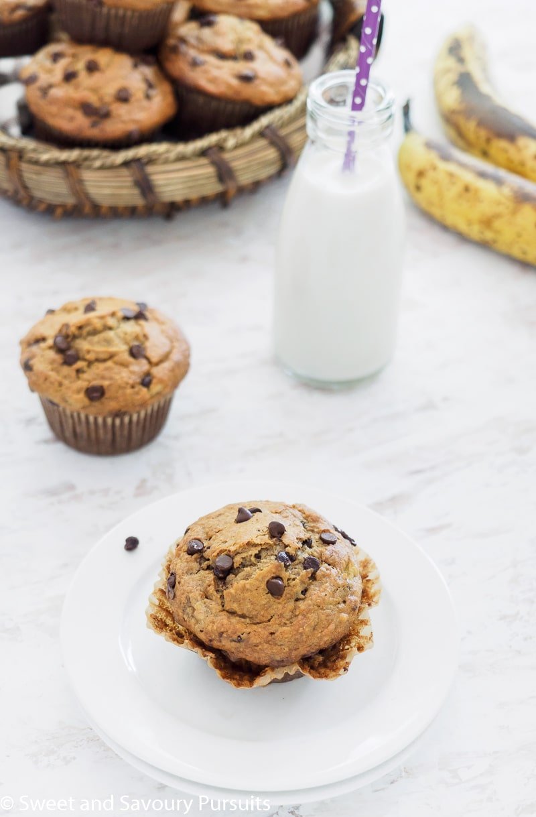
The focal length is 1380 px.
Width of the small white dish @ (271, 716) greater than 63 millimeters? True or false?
True.
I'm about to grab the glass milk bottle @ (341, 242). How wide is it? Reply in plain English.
Something like 59 millimeters.
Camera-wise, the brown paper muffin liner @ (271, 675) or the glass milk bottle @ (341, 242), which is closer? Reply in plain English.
The brown paper muffin liner sits closer.
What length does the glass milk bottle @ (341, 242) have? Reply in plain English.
About 151 millimeters.
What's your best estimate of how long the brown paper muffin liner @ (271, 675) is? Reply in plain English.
Around 86 millimeters long.
